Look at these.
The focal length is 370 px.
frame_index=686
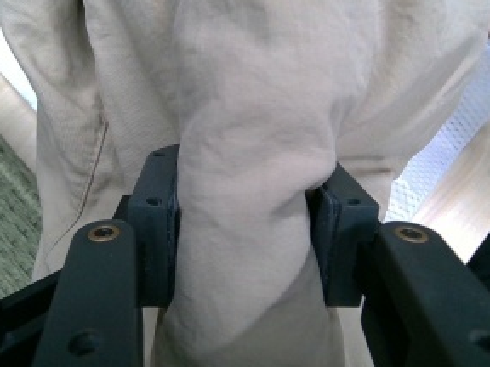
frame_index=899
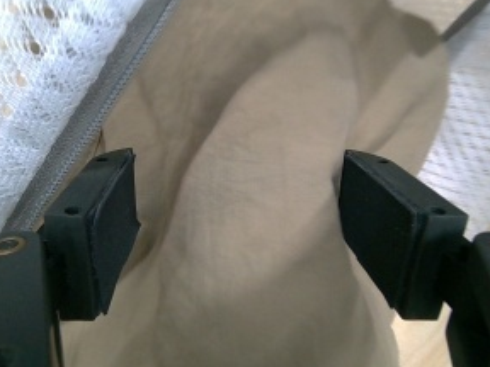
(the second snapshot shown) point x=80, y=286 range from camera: 2.7 in
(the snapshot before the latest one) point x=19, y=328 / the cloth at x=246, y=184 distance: 2.0 in
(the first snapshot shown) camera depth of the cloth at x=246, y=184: 3.3 in
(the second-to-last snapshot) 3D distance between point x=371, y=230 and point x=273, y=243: 0.9 in
